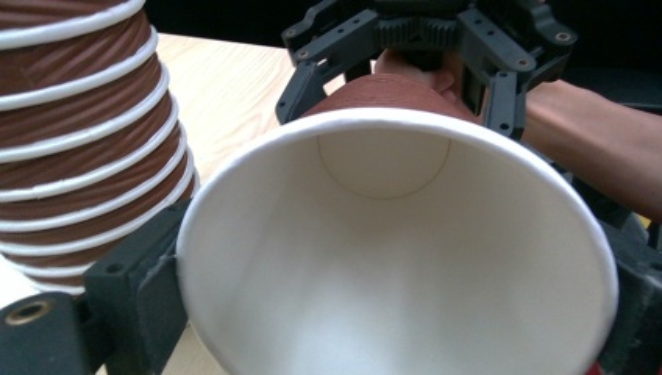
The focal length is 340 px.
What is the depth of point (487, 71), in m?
0.151
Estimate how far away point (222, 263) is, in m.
0.068
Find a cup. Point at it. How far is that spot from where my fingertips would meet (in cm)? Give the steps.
Where the fingertips would meet: pixel (360, 210), depth ≈ 11.4 cm
Cup: pixel (391, 258), depth ≈ 9.6 cm
Ahead = object depth - fingertip depth = 9.6 - 11.4 = -1.8 cm
Right of the fingertips ≈ 0.7 cm
Down from the fingertips ≈ 1.2 cm
Distance = √(ahead² + right² + down²) = √((-1.8)² + 0.7² + 1.2²) = 2.3 cm
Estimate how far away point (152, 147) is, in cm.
13.1
